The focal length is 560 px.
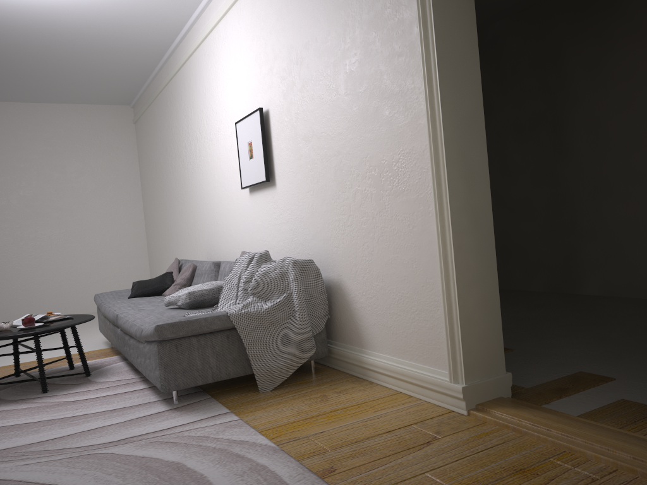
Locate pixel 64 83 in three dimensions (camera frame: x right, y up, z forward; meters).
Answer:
(-3.77, 2.14, 7.50)

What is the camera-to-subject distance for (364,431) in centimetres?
256

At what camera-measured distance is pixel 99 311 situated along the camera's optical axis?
5.48 meters

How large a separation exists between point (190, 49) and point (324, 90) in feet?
9.75

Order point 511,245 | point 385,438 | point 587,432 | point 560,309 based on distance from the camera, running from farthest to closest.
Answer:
1. point 511,245
2. point 560,309
3. point 385,438
4. point 587,432

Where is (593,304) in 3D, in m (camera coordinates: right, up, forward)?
(2.35, -0.58, 5.31)

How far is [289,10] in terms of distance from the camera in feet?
12.7

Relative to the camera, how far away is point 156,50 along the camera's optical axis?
21.5 ft

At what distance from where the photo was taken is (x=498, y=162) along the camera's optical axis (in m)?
6.85

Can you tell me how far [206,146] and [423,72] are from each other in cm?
365

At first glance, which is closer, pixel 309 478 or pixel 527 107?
pixel 309 478

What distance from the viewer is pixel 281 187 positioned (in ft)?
14.0

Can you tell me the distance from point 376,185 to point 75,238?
6.91 m

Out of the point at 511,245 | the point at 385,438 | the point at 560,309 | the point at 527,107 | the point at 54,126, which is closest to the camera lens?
the point at 385,438

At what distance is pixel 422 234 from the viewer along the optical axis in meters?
2.82

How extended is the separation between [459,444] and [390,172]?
56.1 inches

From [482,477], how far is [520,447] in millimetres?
303

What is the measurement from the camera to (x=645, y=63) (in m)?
5.16

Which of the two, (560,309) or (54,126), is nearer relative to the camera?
(560,309)

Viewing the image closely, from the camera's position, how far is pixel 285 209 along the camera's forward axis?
4.24m

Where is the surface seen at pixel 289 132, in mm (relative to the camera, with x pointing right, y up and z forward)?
(-407, 798, 4050)

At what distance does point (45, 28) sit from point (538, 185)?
546 cm

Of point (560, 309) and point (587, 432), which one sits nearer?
point (587, 432)
